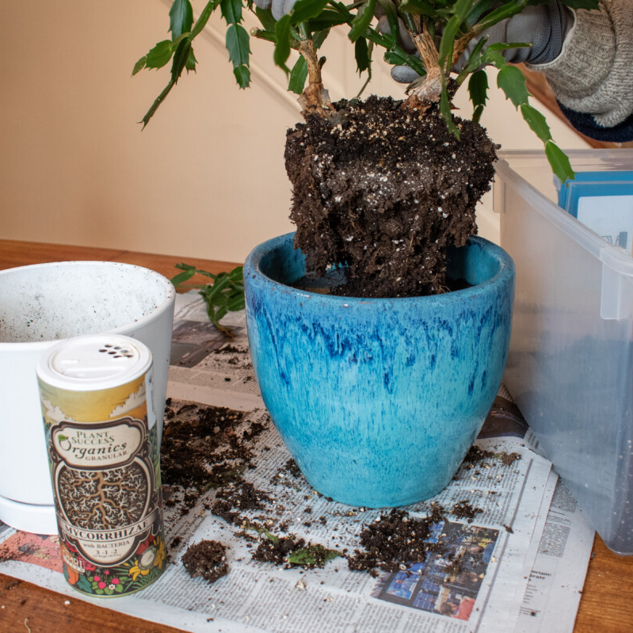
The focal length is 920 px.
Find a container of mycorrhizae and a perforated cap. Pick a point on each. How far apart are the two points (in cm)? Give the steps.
Container of mycorrhizae: at (104, 462), depth ≈ 53.4 cm
Perforated cap: at (94, 362), depth ≈ 53.8 cm
Gap across the image ≈ 5.8 cm
Depth gap = 53.8 - 53.4 = 0.4 cm
Distance = √(gap across the image² + depth gap²) = √(5.8² + 0.4²) = 5.8 cm
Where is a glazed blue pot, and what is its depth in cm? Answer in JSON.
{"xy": [378, 372], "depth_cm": 57.8}
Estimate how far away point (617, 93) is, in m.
0.774
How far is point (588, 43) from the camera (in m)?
0.735
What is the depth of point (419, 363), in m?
0.576
